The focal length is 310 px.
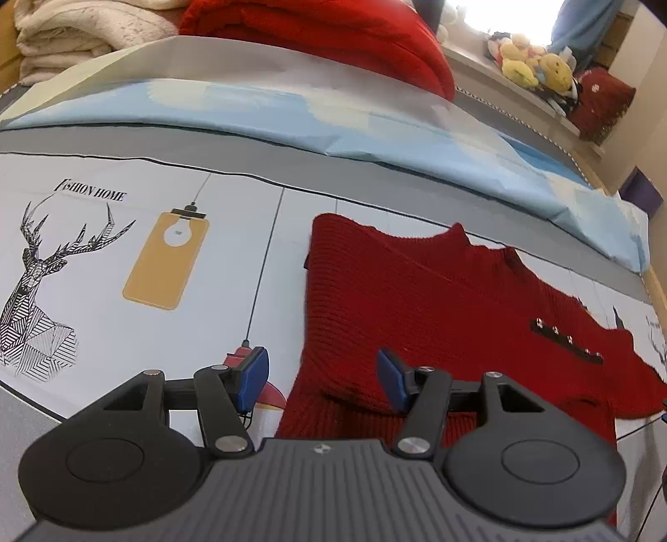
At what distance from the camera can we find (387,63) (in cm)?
48.4

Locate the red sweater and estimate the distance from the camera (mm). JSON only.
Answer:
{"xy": [438, 300], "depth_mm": 317}

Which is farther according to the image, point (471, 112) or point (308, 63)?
point (471, 112)

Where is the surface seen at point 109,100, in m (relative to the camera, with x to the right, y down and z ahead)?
(-0.393, -0.326, 0.398)

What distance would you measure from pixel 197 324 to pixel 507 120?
3.915 ft

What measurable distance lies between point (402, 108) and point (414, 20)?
211 millimetres

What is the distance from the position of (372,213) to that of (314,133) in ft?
0.574

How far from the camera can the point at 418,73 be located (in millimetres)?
488

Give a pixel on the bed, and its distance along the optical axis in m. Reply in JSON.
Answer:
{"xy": [125, 334], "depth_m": 0.233}

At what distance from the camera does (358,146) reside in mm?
462

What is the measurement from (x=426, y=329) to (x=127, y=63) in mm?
649

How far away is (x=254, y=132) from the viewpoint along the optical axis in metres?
0.433

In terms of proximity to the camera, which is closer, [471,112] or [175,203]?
[175,203]

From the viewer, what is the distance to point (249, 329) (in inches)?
10.55

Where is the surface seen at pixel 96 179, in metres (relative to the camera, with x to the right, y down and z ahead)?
(-0.307, -0.133, 0.322)

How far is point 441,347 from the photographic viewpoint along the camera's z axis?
0.285m

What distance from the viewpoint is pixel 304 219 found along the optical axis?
363mm

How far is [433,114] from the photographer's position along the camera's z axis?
555mm

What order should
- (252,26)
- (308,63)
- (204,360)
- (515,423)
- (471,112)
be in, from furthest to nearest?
(471,112)
(308,63)
(252,26)
(204,360)
(515,423)
